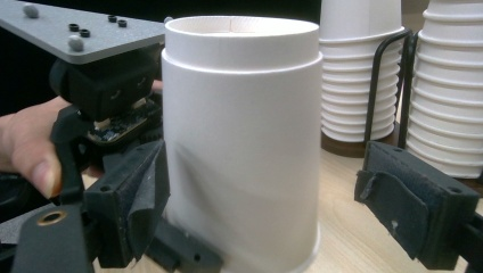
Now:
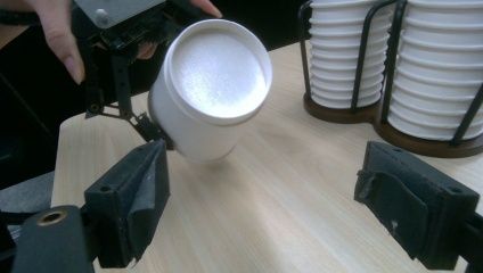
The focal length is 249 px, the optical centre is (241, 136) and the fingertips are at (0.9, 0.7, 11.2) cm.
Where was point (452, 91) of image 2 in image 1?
[473, 129]
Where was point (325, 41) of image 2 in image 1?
[335, 76]
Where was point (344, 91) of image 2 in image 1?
[357, 125]
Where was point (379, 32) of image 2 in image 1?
[390, 66]
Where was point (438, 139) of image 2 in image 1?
[463, 177]
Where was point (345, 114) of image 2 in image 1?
[359, 148]
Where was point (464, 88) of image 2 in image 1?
out of view
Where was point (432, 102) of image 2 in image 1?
[452, 139]
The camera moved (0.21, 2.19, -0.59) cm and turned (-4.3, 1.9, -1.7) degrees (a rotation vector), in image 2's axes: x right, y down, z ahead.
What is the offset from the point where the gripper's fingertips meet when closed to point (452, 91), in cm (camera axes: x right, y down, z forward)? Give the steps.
In image 1: (473, 129)
Lens distortion: small
Corrected for the turn = (473, 129) rotated by (4.3, -1.9, 1.7) degrees = (459, 117)
Disparity in y = 117 − 91 = 26 px
Pixels from centre = 117 − 136 = -19 px
Depth = (focal length × move down − pixels from centre × move ahead) / disparity = (249 × 2.19 − (-19) × (-0.59)) / 26 = (545.31 − 11.21) / 26 = 534.1 / 26 = 20.5 cm
Right of the camera ≈ 17.6 cm
Down from the camera ≈ -3.8 cm
Offset = (right, down, depth) − fingertips = (17.6, -3.8, 20.5) − (0.9, 0.7, 11.2) = (16.7, -4.5, 9.3) cm
Between the fingers? no
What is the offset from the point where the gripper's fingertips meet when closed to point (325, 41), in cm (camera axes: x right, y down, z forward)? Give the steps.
In image 1: (335, 76)
Lens distortion: small
Corrected for the turn = (335, 76) rotated by (4.3, -1.9, 1.7) degrees = (330, 59)
Disparity in y = 59 − 41 = 18 px
Pixels from centre = 59 − 136 = -77 px
Depth = (focal length × move down − pixels from centre × move ahead) / disparity = (249 × 2.19 − (-77) × (-0.59)) / 18 = (545.31 − 45.43) / 18 = 499.88 / 18 = 27.8 cm
Right of the camera ≈ 9.5 cm
Down from the camera ≈ -10.7 cm
Offset = (right, down, depth) − fingertips = (9.5, -10.7, 27.8) − (0.9, 0.7, 11.2) = (8.6, -11.4, 16.6) cm
Between the fingers? no
